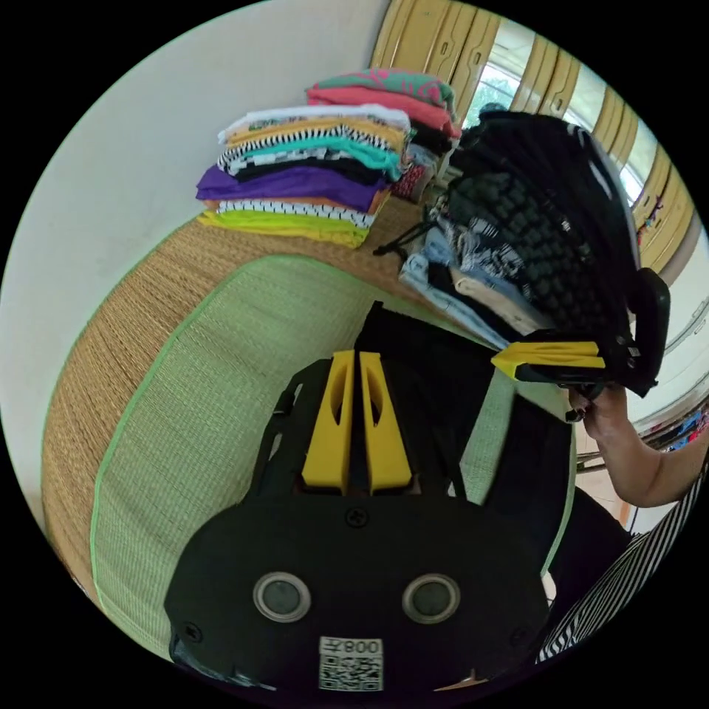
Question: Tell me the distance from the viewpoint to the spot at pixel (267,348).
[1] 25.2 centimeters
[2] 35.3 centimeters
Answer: 1

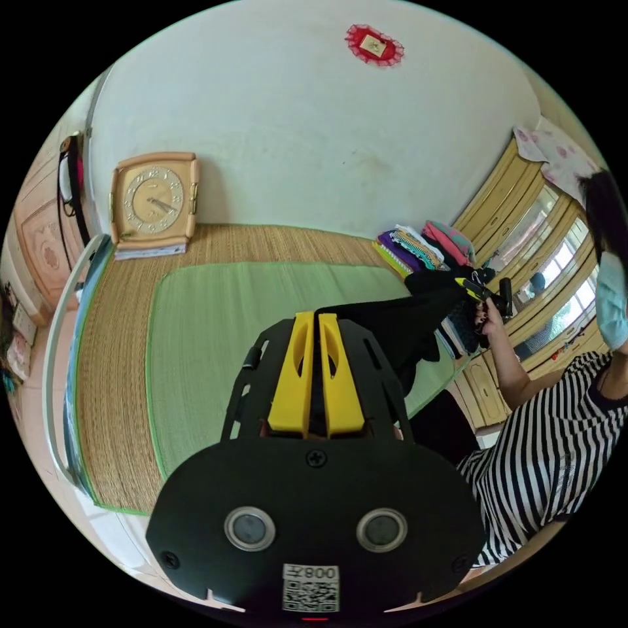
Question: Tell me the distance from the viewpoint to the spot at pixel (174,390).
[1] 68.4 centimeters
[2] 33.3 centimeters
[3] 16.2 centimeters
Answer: 2

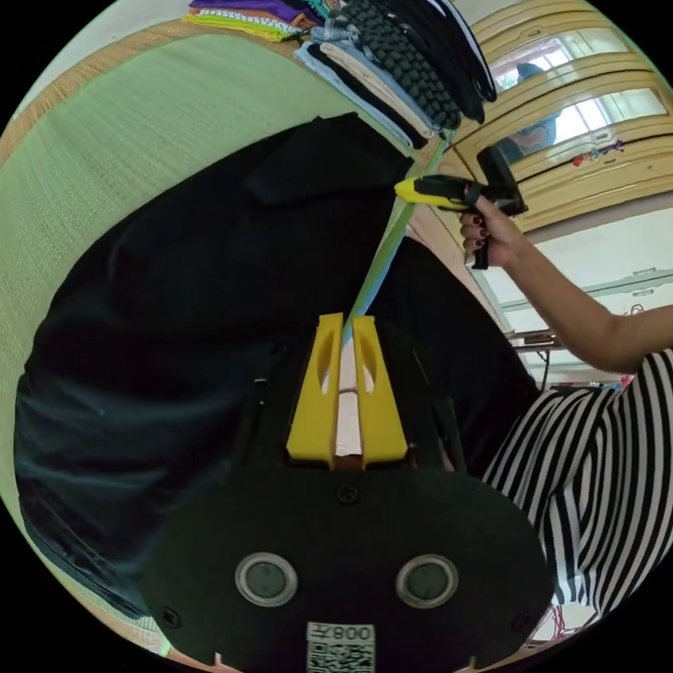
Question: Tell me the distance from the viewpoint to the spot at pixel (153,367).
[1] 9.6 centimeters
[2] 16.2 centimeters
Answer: 2

